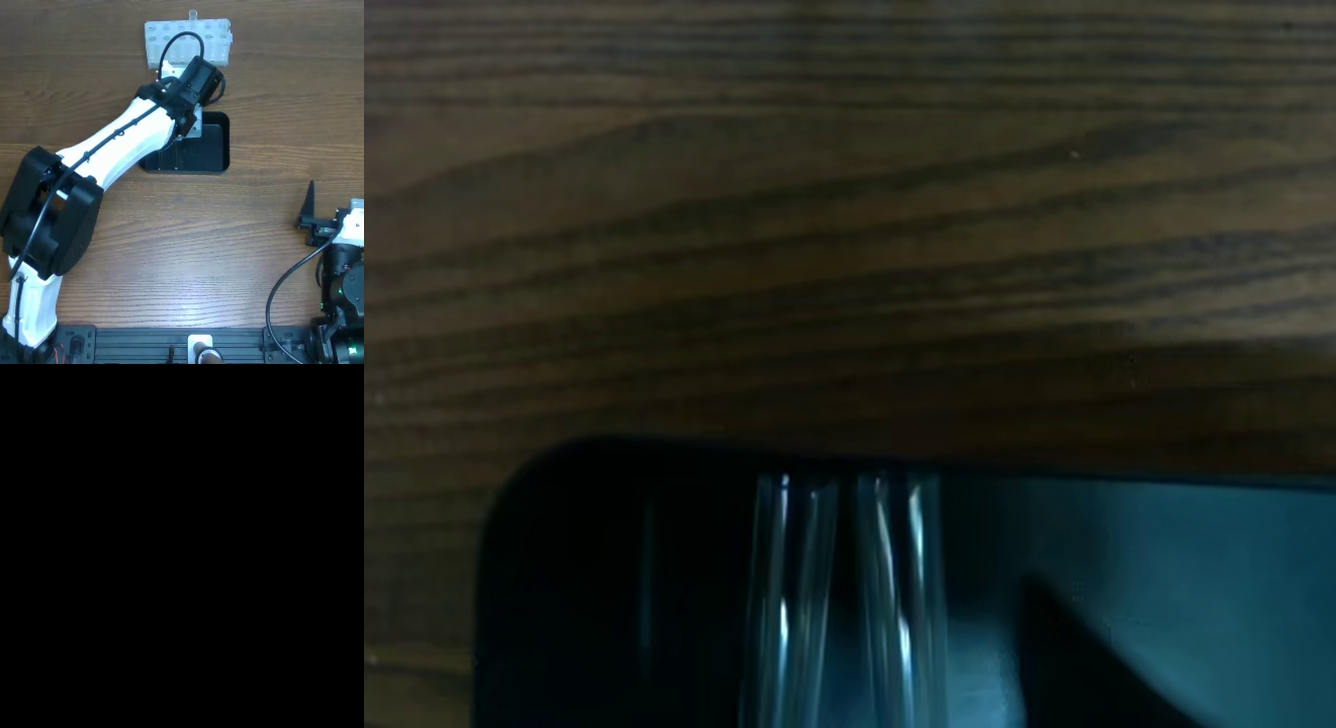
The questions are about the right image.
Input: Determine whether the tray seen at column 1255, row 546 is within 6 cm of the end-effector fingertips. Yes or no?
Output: no
